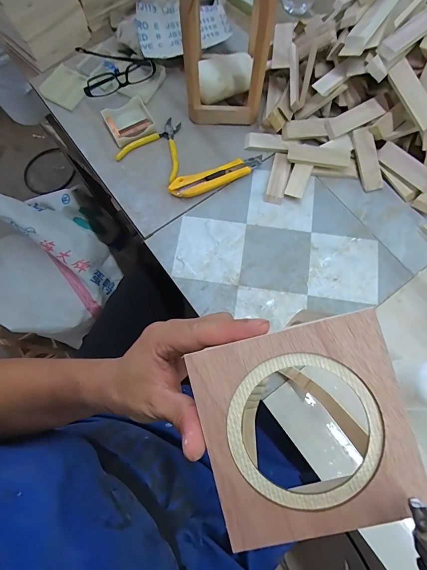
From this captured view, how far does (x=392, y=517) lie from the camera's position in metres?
0.187

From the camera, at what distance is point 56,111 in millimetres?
545

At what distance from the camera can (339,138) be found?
524mm

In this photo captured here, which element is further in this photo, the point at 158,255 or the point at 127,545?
the point at 158,255

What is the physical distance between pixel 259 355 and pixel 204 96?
0.490 meters

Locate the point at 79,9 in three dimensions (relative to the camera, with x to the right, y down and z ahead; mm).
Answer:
(-239, -489, 560)

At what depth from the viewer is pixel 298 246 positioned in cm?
50.0

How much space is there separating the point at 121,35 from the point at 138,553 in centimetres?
74.5

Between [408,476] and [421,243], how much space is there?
1.384ft

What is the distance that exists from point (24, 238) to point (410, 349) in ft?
2.836

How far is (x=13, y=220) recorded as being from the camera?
28.27 inches

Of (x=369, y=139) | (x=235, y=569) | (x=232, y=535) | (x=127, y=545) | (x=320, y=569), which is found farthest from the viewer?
(x=320, y=569)

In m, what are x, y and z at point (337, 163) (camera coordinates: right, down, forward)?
(0.206, -0.201, 0.524)

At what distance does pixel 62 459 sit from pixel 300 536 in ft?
0.713

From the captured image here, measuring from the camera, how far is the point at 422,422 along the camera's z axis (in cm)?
43.6

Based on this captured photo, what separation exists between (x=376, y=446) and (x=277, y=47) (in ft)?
1.918

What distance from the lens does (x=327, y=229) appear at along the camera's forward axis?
508 mm

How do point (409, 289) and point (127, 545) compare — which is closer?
point (127, 545)

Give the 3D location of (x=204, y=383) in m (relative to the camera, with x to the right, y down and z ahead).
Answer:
(-0.006, 0.063, 0.203)

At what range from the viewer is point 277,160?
539 millimetres

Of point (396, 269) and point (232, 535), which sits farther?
point (396, 269)

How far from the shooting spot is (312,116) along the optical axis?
537 mm

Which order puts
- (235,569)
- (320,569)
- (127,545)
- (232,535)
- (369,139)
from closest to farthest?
(232,535) → (127,545) → (235,569) → (369,139) → (320,569)
